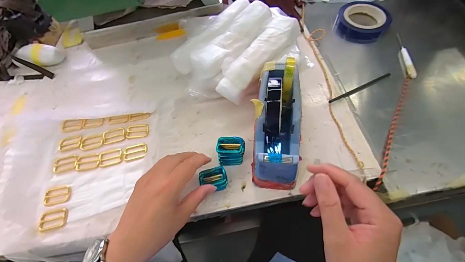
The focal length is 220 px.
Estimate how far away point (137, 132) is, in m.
0.453
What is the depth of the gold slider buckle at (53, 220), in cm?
38.2
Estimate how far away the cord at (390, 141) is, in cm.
40.3
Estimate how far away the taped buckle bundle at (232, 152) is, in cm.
39.4
